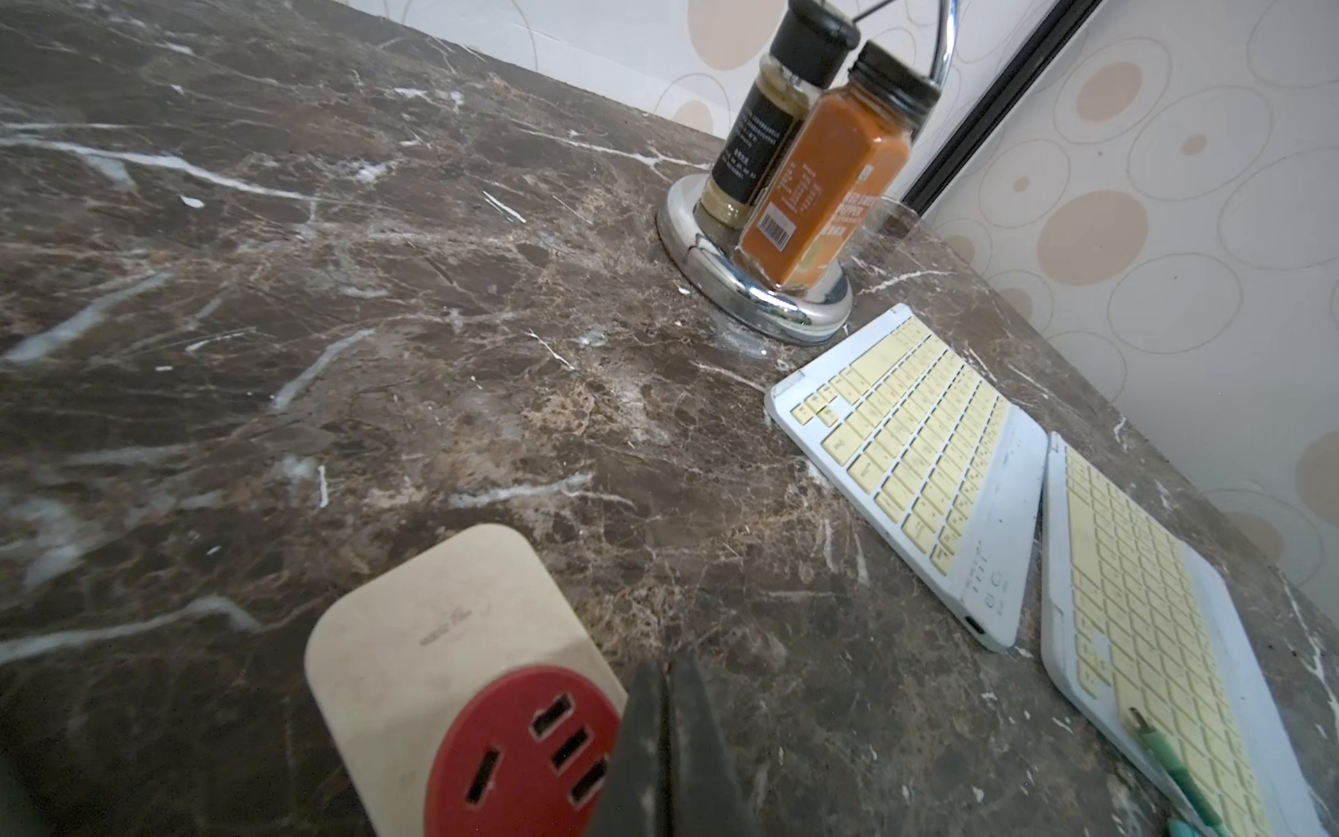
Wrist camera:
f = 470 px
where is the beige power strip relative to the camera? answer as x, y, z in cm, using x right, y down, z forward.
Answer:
(-4.0, 3.8, 9.6)
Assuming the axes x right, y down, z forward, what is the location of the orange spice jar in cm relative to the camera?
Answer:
(8.7, -11.6, 22.2)
